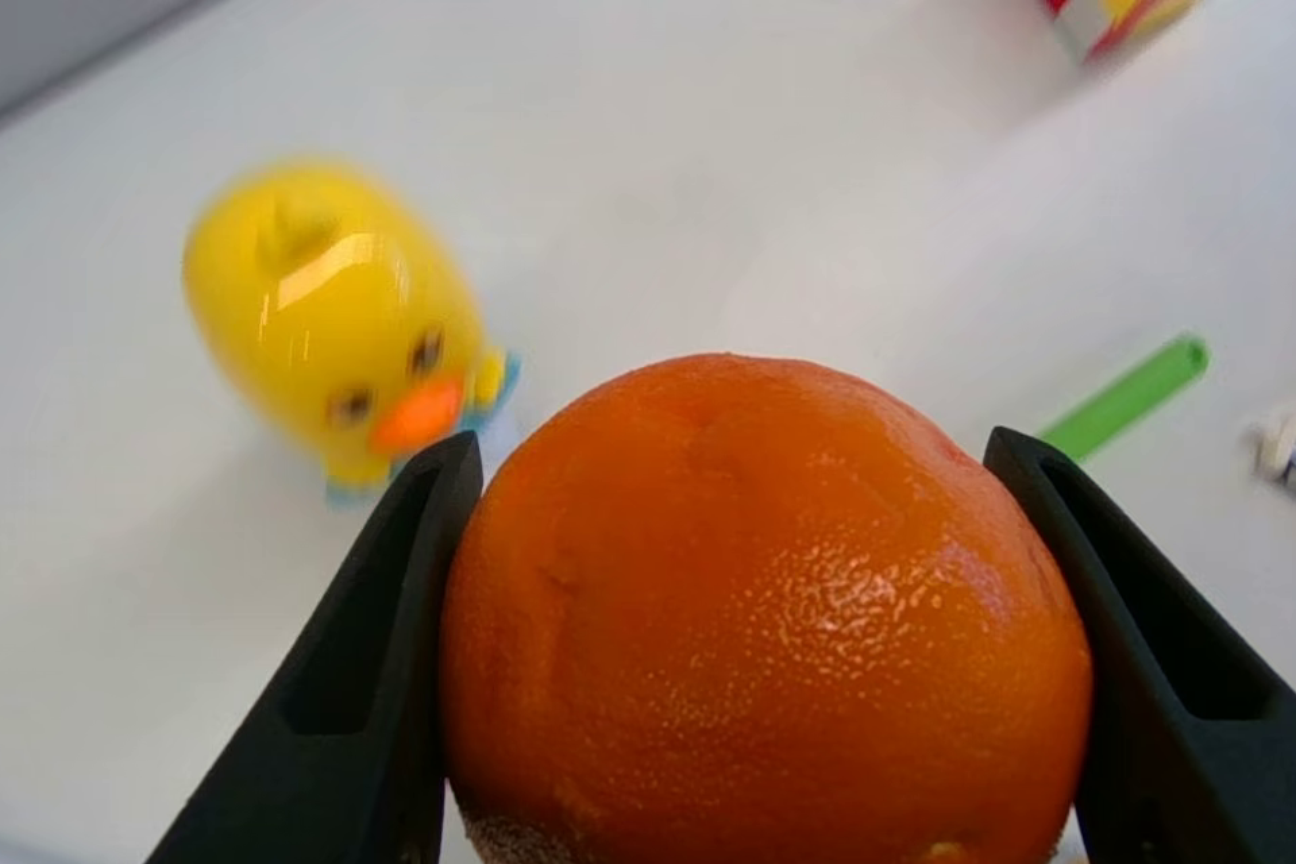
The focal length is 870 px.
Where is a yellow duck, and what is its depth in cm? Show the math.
Pixel: (326, 292)
Edges: (235, 384), (441, 247)
Size in pixels = sqrt((441 - 235)^2 + (384 - 247)^2) = 247 px
Physical size: about 4.7 cm
Distance from the camera = focal length * physical size / size in pixels = 870 * 4.7 / 247 = 16.6 cm
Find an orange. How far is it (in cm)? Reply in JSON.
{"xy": [764, 683], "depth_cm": 6.9}
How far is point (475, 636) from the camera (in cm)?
8.2
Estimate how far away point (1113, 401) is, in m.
0.282
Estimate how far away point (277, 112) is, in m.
0.278
